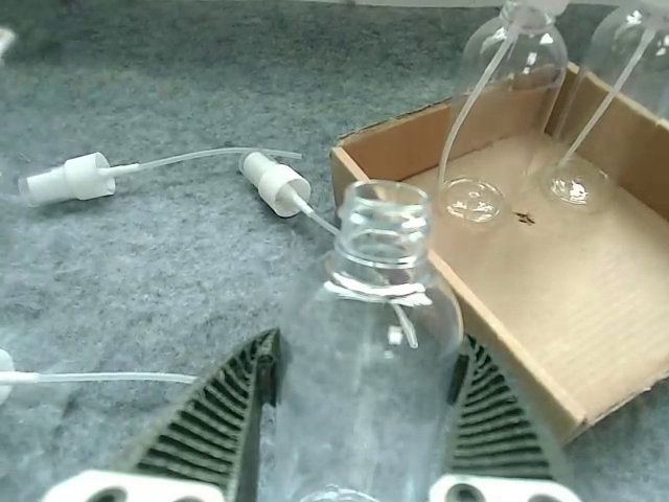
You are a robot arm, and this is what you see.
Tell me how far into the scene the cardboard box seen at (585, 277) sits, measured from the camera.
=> 22.6 cm
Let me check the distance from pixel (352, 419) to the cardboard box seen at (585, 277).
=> 16.4 cm
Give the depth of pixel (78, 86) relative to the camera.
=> 32.7 cm
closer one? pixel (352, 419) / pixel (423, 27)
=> pixel (352, 419)
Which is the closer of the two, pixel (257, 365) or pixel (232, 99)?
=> pixel (257, 365)
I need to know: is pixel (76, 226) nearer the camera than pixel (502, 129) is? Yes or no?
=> no
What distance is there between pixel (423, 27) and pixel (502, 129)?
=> 21.6 cm
